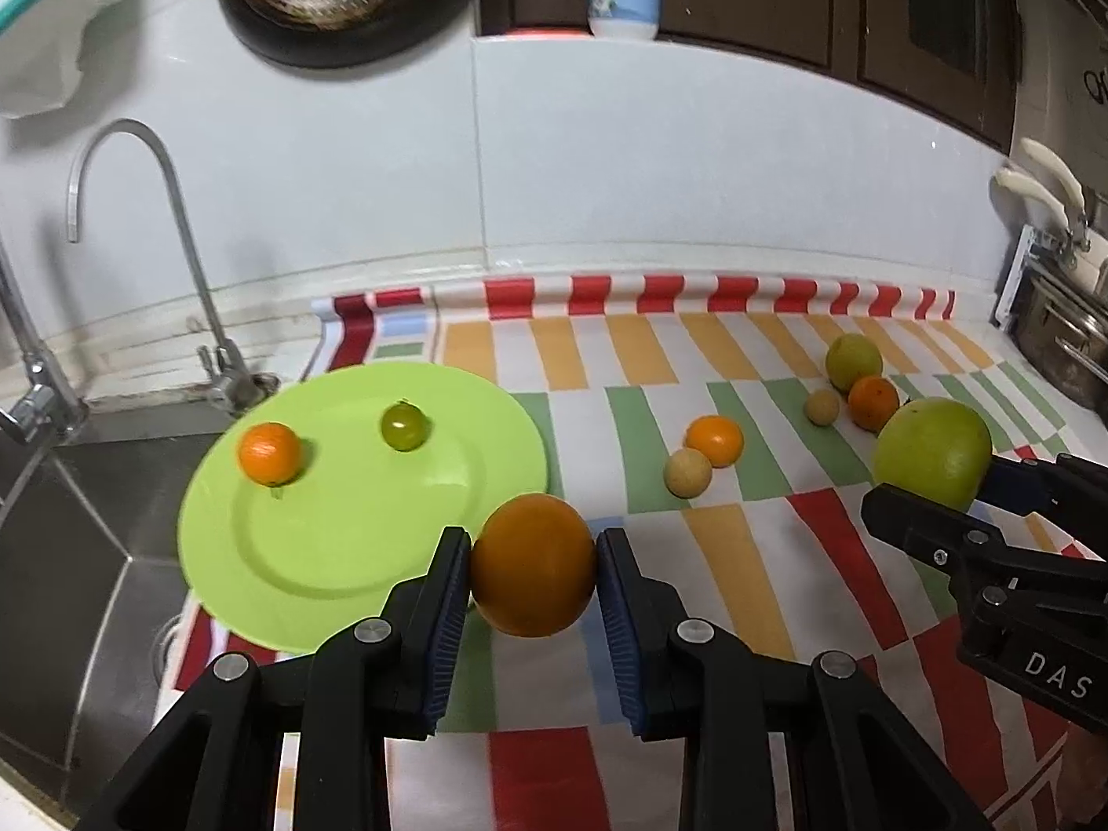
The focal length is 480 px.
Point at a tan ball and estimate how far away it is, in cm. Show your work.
Position in the image: (688, 472)
Endpoints: (673, 494), (700, 454)
Apparent size = sqrt((700 - 673)**2 + (494 - 454)**2) = 48 px
Actual size ~ 2.7 cm
Distance = focal length * actual size / apparent size = 480 * 2.7 / 48 = 27.0 cm
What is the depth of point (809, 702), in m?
0.06
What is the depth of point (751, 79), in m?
0.30
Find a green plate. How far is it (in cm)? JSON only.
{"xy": [351, 561], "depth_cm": 22.4}
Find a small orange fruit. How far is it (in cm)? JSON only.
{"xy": [270, 453], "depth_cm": 24.6}
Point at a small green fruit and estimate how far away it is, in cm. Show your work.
Position in the image: (406, 425)
Endpoints: (386, 409), (421, 444)
Apparent size = sqrt((421 - 386)**2 + (444 - 409)**2) = 49 px
Actual size ~ 3.0 cm
Distance = focal length * actual size / apparent size = 480 * 3.0 / 49 = 29.4 cm
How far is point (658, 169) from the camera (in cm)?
36.2
